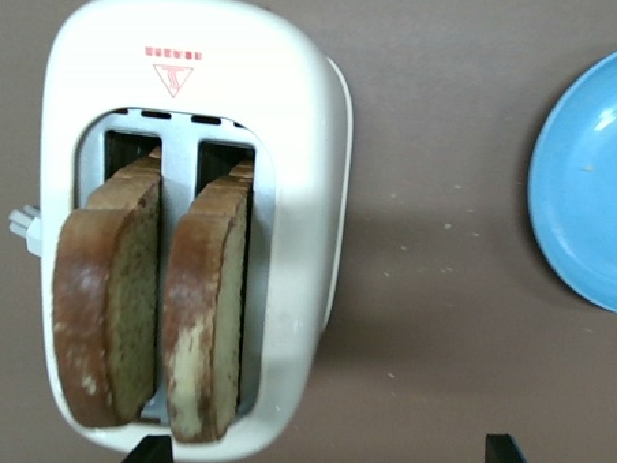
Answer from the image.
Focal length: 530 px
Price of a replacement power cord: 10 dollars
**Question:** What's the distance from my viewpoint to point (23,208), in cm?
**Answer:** 42.3 centimeters

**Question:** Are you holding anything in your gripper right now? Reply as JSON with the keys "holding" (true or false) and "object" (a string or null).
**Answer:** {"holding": false, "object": null}

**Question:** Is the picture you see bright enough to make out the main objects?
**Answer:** Yes, the lighting is bright enough to make out the main objects clearly.

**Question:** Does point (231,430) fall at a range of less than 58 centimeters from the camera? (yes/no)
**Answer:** yes

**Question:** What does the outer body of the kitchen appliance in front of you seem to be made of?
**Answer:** It seems to be made of smooth, glossy plastic.

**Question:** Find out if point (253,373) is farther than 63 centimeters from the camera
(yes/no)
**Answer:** no

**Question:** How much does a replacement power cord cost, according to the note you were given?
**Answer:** A replacement power cord costs 10 dollars.

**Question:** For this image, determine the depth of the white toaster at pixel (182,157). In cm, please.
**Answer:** 24.2 centimeters

